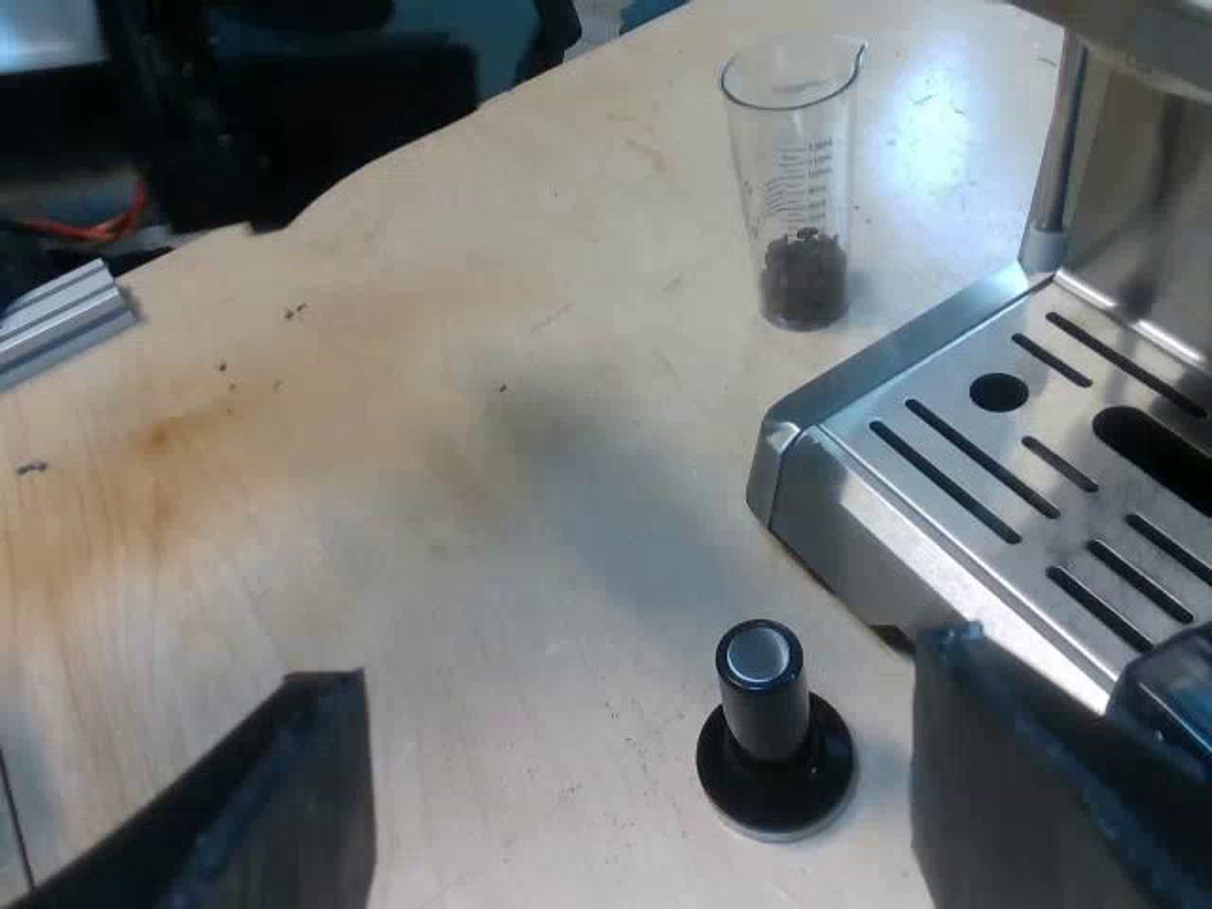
<question>In the real world, how wide is the black knob at pixel (769, 731) in cm? No need to be exact.</question>
<answer>5 cm</answer>
<question>What depth does the camera see the black knob at pixel (769, 731) at in cm? No need to be exact.</question>
<answer>34 cm</answer>
